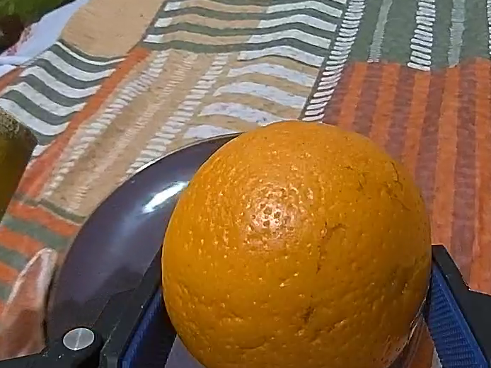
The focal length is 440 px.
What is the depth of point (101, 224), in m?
0.24
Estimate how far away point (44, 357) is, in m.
0.07
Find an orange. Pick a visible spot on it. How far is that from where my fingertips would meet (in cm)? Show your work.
Where the fingertips would meet: at (304, 267), depth ≈ 12.9 cm
Orange: at (298, 238), depth ≈ 7.4 cm
Forward = object depth - fingertip depth = 7.4 - 12.9 = -5.5 cm
Right of the fingertips ≈ -0.1 cm
Down from the fingertips ≈ -2.1 cm
Distance = sqrt(forward^2 + right^2 + down^2) = sqrt((-5.5)^2 + (-0.1)^2 + (-2.1)^2) = 5.9 cm
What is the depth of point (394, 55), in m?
0.33
